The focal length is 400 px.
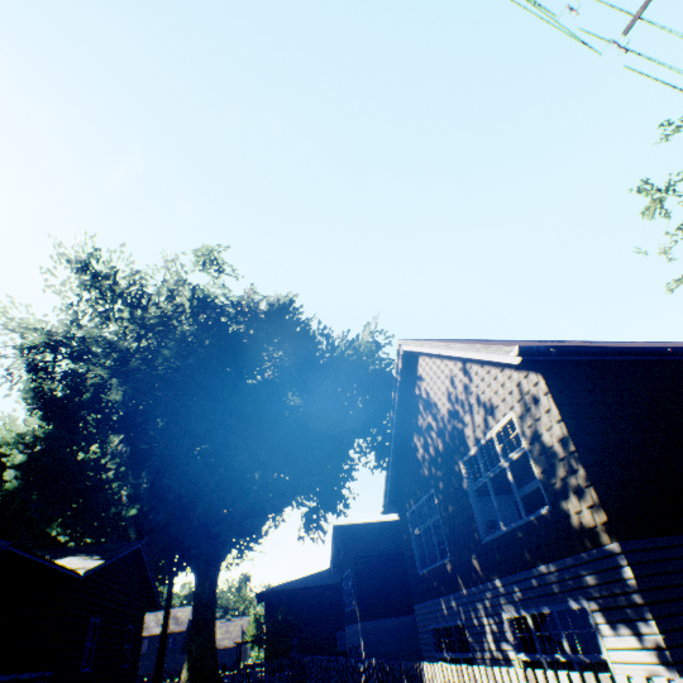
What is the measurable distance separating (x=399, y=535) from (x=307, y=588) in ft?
73.7

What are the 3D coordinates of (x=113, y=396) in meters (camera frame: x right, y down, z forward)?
(-14.77, 3.66, 26.36)

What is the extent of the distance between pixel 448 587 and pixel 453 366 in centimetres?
635

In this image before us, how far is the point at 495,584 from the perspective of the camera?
8.87m

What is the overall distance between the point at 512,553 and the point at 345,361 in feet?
81.5

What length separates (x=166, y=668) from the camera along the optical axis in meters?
69.8

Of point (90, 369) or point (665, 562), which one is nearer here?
point (665, 562)

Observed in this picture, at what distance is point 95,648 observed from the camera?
14530 mm

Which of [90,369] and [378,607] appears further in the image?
[90,369]

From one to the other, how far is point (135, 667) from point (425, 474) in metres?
18.3

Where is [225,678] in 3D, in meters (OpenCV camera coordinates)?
(-11.98, 35.04, 40.20)

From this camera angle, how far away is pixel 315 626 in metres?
39.4

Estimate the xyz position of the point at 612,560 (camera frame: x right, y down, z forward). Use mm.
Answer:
(4122, 3344, 5876)

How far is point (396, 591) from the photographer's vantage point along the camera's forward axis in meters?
22.4

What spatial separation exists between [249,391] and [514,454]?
2190 cm

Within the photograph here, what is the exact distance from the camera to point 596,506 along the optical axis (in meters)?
6.22

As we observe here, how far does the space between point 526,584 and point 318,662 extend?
17.3 meters

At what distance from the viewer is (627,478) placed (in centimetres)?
653

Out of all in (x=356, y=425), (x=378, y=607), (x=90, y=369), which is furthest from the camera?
(x=356, y=425)

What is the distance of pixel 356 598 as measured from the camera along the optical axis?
2227 centimetres

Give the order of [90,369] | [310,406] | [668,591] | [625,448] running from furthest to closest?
[310,406] → [90,369] → [625,448] → [668,591]

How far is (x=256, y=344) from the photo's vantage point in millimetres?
31782

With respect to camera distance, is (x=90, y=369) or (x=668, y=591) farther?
(x=90, y=369)
